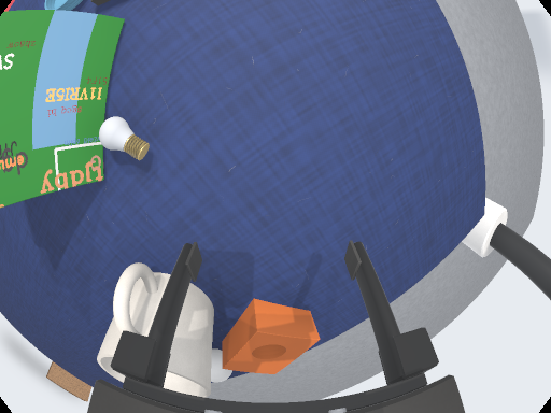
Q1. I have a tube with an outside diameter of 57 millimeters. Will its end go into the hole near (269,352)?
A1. No

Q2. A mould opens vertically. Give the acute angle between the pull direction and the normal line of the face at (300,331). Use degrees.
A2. 89°

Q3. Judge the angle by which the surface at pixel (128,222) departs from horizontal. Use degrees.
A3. 0°

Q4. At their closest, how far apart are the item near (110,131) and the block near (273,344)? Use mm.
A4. 142 millimeters

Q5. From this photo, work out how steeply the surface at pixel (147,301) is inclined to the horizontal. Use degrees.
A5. 90°

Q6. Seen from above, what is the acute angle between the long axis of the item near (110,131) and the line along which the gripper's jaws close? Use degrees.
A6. 36°

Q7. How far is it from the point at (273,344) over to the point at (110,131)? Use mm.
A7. 223 millimeters

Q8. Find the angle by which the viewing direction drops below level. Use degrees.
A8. 65°

